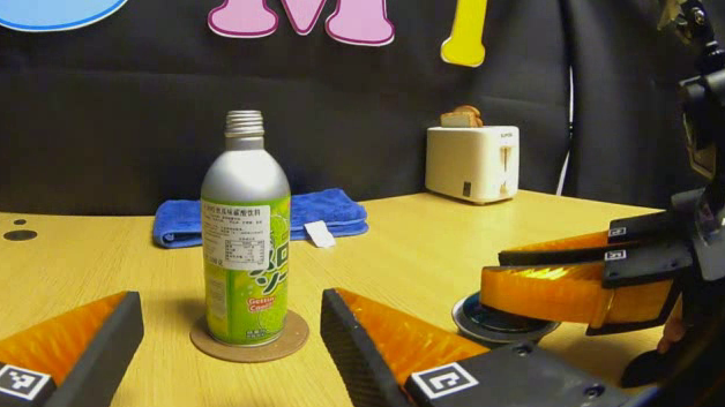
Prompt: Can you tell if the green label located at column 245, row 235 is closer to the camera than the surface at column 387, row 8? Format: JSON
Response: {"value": true}

